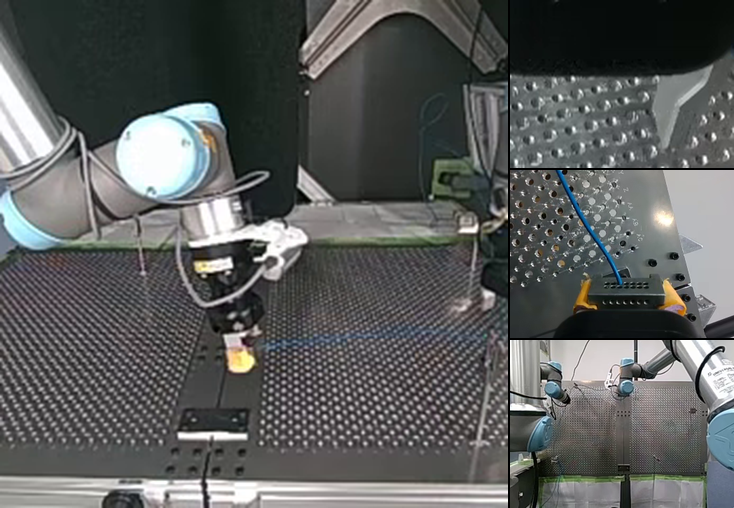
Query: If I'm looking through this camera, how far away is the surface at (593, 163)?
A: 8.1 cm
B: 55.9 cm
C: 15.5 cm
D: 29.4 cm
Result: D
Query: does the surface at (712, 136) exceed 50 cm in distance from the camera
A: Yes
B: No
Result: B
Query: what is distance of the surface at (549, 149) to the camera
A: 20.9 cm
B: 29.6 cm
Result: B
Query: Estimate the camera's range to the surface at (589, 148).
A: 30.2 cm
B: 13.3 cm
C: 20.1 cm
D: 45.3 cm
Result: A
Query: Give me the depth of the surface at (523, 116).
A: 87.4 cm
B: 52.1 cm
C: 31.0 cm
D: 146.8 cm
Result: C
